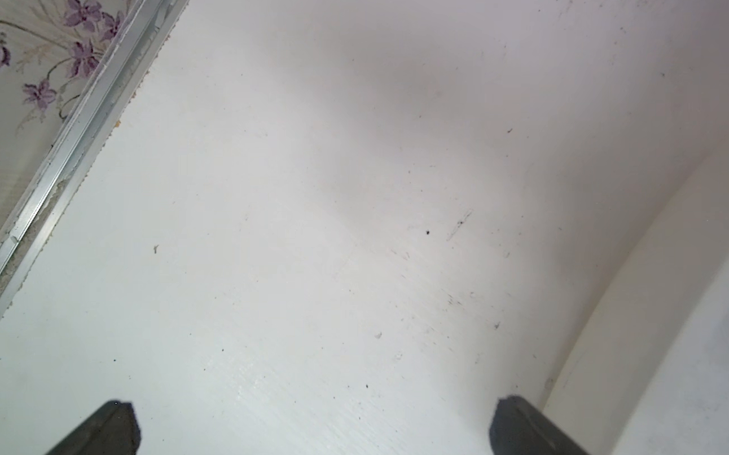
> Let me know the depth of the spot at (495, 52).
Maybe 0.200 meters.
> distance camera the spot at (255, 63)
0.198 meters or so.
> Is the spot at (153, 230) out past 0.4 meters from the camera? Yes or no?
No.
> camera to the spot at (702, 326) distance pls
0.133 meters from the camera.
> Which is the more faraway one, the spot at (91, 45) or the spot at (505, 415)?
My answer is the spot at (91, 45).
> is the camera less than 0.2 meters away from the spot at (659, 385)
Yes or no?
Yes.
